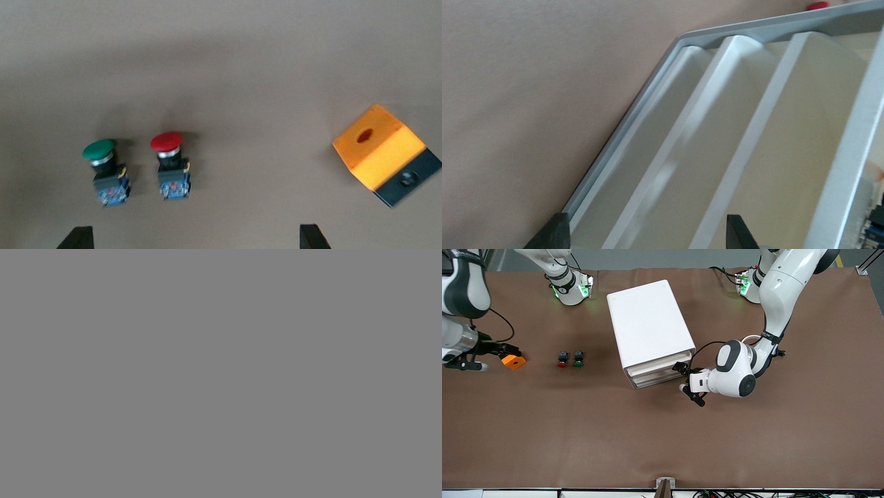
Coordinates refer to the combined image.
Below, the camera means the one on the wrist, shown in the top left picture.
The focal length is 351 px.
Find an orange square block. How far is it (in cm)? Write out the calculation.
Position in the image: (385, 152)
Endpoints: (355, 121), (414, 188)
Apparent size = √((414 − 355)² + (188 − 121)²) = 89 px
Physical size ≈ 9.5 cm
Depth = focal length × physical size ÷ apparent size = 351 × 9.5 ÷ 89 = 37.5 cm
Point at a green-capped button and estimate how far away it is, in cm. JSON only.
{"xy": [103, 166], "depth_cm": 42.3}
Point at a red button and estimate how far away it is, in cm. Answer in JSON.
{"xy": [169, 156], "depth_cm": 41.3}
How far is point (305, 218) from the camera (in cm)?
46.7
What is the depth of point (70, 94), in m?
0.425
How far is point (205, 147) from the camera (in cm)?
44.1
